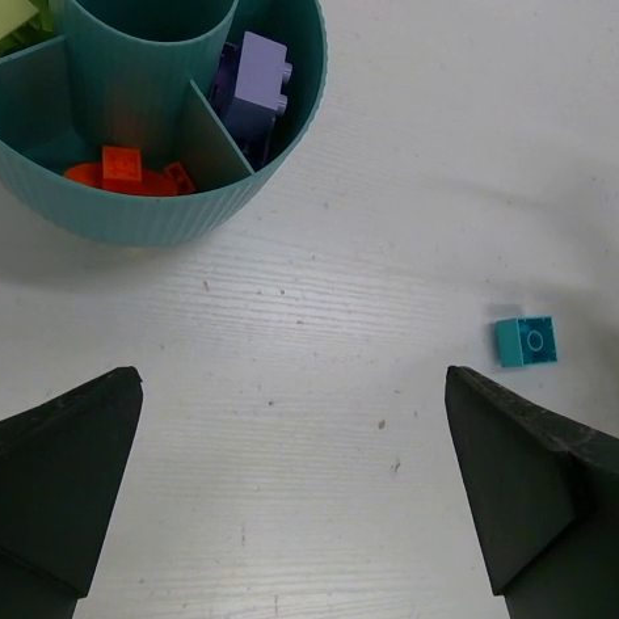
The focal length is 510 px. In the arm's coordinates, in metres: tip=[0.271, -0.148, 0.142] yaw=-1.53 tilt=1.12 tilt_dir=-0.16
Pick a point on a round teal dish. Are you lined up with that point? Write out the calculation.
Round teal dish: pixel (38, 110)
Where the gripper would land if it went straight down: (204, 397)
Error right in the picture: about -0.083 m
Error up in the picture: about 0.111 m
Picture right, in the arm's axes = (cos(yaw), sin(yaw)) = (cos(-1.53), sin(-1.53)) = (0.041, -0.999)
Picture up, in the arm's axes = (-sin(yaw), cos(yaw)) = (0.999, 0.041)
Move = error right * picture right + error up * picture up = -0.083 * (0.041, -0.999) + 0.111 * (0.999, 0.041) = (0.107, 0.087) m
New position = tip + move = (0.271, -0.148) + (0.107, 0.087) = (0.378, -0.061) m
Length of the move = sqrt(0.107^2 + 0.087^2) = 0.138 m
Lined up (within 0.02 m)? 0.138 >= 0.02, so no
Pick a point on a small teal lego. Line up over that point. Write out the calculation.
Small teal lego: pixel (525, 340)
Where the gripper would land if it went straight down: (204, 397)
Error right in the picture: about 0.203 m
Error up in the picture: about 0.038 m
Picture right, in the arm's axes = (cos(yaw), sin(yaw)) = (cos(-1.53), sin(-1.53)) = (0.041, -0.999)
Picture up, in the arm's axes = (-sin(yaw), cos(yaw)) = (0.999, 0.041)
Move = error right * picture right + error up * picture up = 0.203 * (0.041, -0.999) + 0.038 * (0.999, 0.041) = (0.046, -0.201) m
New position = tip + move = (0.271, -0.148) + (0.046, -0.201) = (0.317, -0.349) m
Length of the move = sqrt(0.046^2 + (-0.201)^2) = 0.206 m
Lined up before moving (within 0.02 m)? 0.206 >= 0.02, so no
